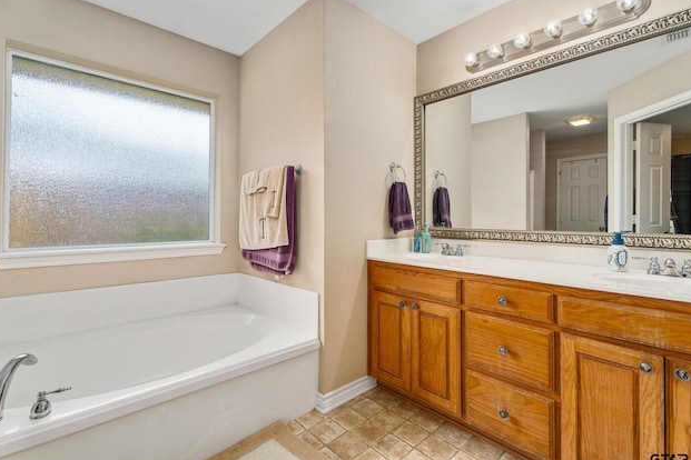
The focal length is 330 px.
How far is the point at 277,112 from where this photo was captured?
7.48ft

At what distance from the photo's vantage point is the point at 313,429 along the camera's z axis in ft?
5.84

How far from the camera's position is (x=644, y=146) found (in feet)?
5.12

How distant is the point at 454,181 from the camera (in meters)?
2.28

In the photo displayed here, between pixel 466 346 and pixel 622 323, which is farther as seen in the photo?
pixel 466 346

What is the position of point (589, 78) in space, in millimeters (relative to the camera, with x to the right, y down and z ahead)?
(1262, -788, 1698)

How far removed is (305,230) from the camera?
2058mm

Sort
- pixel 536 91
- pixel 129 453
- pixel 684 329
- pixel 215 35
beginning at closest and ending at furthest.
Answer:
pixel 684 329, pixel 129 453, pixel 536 91, pixel 215 35

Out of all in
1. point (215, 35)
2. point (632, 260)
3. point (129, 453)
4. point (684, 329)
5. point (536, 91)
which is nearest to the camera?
point (684, 329)

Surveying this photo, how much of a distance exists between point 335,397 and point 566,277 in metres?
1.41

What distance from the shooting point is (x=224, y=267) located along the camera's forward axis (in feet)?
8.84

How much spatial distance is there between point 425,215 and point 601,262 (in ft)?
3.50

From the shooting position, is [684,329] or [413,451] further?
[413,451]

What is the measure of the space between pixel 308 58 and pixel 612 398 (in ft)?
7.20

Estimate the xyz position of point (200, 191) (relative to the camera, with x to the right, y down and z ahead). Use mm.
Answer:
(-1146, -305, 2640)

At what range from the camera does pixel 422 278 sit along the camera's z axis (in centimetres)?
184

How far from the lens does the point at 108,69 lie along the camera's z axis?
7.12 feet

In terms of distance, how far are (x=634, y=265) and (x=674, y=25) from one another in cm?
108

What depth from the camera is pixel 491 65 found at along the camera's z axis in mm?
2024

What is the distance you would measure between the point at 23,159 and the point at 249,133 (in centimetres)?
134

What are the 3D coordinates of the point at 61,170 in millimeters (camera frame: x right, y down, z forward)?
(-1740, -366, 2052)

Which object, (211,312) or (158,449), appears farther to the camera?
(211,312)

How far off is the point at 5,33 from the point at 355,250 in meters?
2.28
